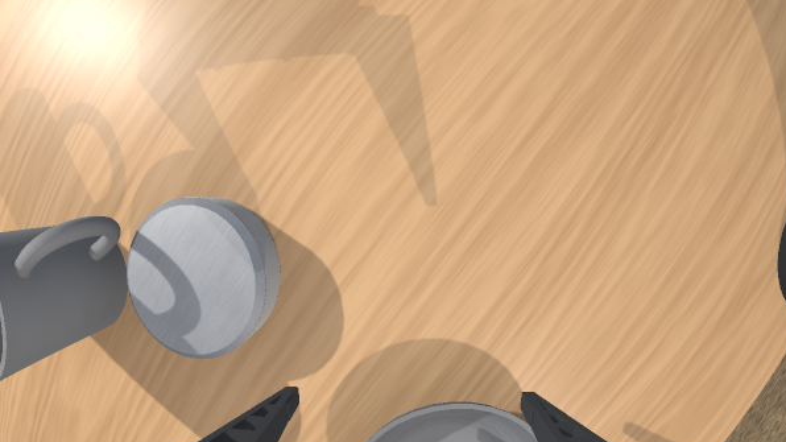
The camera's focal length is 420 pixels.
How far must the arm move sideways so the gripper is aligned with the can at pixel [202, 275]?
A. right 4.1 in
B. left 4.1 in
B. left 4.1 in

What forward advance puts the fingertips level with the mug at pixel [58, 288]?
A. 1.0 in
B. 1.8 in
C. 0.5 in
C. 0.5 in

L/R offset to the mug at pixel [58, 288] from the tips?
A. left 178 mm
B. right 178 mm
A. left 178 mm

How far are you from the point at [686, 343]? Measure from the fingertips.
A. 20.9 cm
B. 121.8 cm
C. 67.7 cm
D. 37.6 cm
A. 20.9 cm

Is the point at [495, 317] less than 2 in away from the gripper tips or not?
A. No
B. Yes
A. No

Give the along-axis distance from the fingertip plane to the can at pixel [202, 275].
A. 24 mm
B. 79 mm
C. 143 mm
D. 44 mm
D. 44 mm

